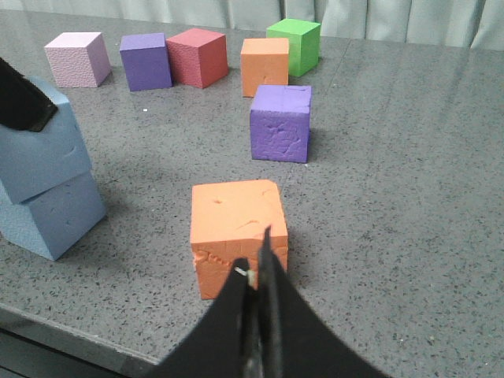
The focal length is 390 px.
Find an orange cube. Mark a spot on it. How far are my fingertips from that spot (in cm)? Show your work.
Where the fingertips would meet: at (259, 286), depth ≈ 11.7 cm
Orange cube: at (231, 216), depth ≈ 26.4 cm
Forward = object depth − fingertip depth = 26.4 − 11.7 = 14.7 cm
Right of the fingertips ≈ -1.5 cm
Down from the fingertips ≈ -0.7 cm
Distance = √(forward² + right² + down²) = √(14.7² + (-1.5)² + (-0.7)²) = 14.8 cm
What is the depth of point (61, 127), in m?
0.280
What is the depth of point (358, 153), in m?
0.421
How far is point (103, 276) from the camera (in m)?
0.302
